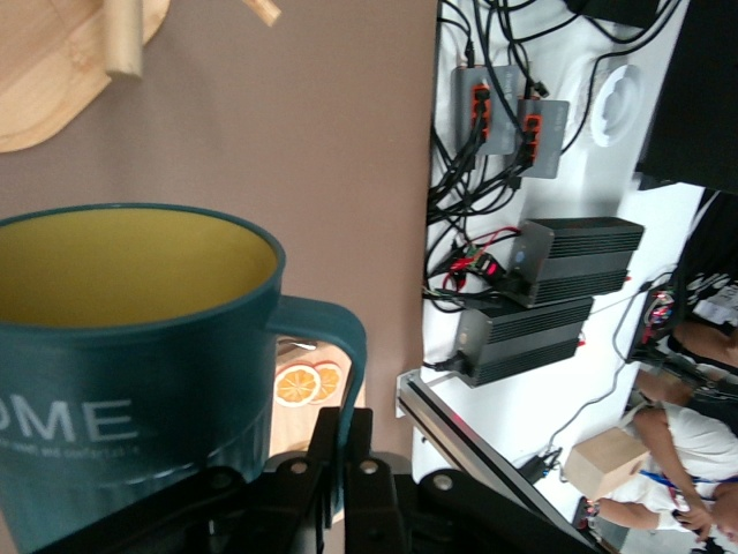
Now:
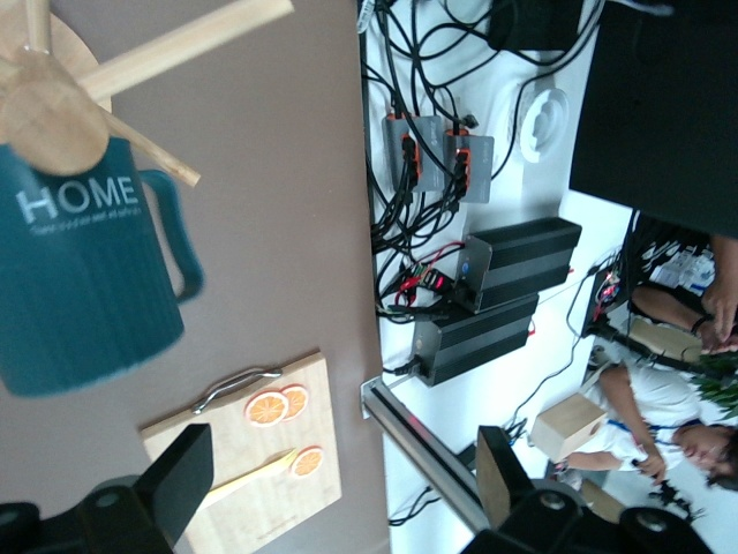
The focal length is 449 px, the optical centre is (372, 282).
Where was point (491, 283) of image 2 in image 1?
[548, 274]
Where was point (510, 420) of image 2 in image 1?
[545, 447]
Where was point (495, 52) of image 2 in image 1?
[573, 15]
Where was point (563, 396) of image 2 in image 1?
[601, 428]
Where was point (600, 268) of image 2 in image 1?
[652, 285]
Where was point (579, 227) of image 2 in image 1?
[641, 228]
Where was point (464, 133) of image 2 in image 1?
[535, 98]
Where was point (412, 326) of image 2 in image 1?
[457, 317]
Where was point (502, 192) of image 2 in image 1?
[564, 177]
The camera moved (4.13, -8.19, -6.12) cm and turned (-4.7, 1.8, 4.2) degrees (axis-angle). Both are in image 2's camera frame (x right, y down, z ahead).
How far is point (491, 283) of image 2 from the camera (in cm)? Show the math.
Same point in image 1: (548, 274)
Lens distortion: small
With the camera's turn undone = (548, 274) rotated by (4.7, -1.8, -4.2) degrees = (531, 225)
Disparity in y = 225 - 283 = -58 px
Pixels from centre = 225 - 282 = -57 px
Depth = (focal length × move down - pixels from centre × move ahead) / disparity = (449 × (-8.19) - (-57) × (-6.12)) / (-58) = (-3677.31 - 348.84) / (-58) = -4026.15 / (-58) = 69.4 cm
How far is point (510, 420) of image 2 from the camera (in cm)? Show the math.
Same point in image 1: (545, 447)
Lens distortion: small
With the camera's turn undone = (545, 447) rotated by (4.7, -1.8, -4.2) degrees = (535, 393)
Disparity in y = 393 - 420 = -27 px
Pixels from centre = 393 - 282 = 111 px
Depth = (focal length × move down - pixels from centre × move ahead) / disparity = (449 × (-8.19) - 111 × (-6.12)) / (-27) = (-3677.31 - (-679.32)) / (-27) = -2997.99 / (-27) = 111.0 cm
